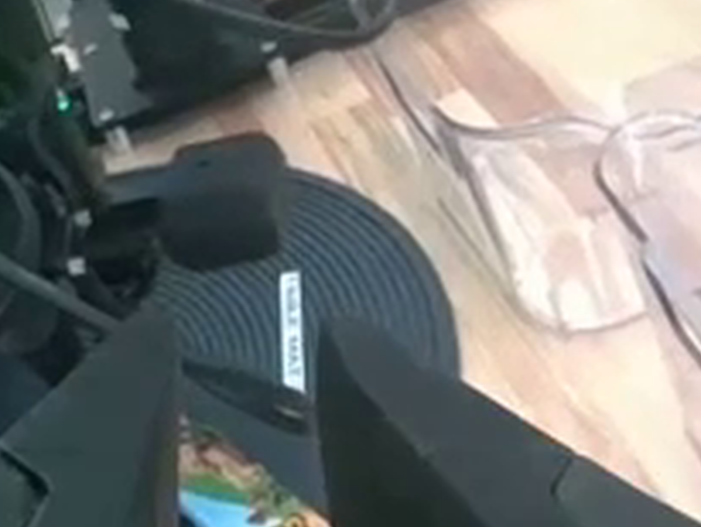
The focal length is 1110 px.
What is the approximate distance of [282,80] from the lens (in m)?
0.682

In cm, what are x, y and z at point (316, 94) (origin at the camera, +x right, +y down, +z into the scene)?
(-2.2, -10.0, 65.9)

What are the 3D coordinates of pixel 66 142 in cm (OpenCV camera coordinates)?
(-10.0, -4.2, 38.0)

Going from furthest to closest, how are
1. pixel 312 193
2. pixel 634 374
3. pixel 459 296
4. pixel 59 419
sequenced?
pixel 312 193
pixel 459 296
pixel 634 374
pixel 59 419

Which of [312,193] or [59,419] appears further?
[312,193]

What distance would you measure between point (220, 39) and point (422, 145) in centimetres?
17.1

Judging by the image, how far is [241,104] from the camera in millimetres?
673

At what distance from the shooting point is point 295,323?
0.505 metres

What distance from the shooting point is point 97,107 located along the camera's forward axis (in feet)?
2.232

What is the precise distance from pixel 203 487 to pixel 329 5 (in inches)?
15.10

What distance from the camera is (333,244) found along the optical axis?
0.542 metres

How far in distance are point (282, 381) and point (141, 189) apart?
4.49 inches

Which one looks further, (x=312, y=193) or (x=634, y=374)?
(x=312, y=193)

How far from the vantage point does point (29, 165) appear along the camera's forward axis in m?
0.354

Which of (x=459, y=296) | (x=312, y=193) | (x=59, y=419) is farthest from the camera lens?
(x=312, y=193)

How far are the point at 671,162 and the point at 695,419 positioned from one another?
147 mm

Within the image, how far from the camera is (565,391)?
0.441m

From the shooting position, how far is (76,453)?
73 mm

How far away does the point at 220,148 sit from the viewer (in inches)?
16.42

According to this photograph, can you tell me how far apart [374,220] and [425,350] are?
0.096m

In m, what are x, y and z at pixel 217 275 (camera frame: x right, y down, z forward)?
(-0.067, 0.006, 0.547)

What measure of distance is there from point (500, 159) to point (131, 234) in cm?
22.2
